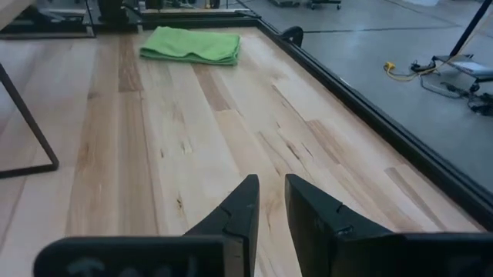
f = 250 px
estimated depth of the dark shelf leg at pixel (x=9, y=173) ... 0.263 meters
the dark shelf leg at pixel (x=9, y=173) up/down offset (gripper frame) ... down: 0.070 meters
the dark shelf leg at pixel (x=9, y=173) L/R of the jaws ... left
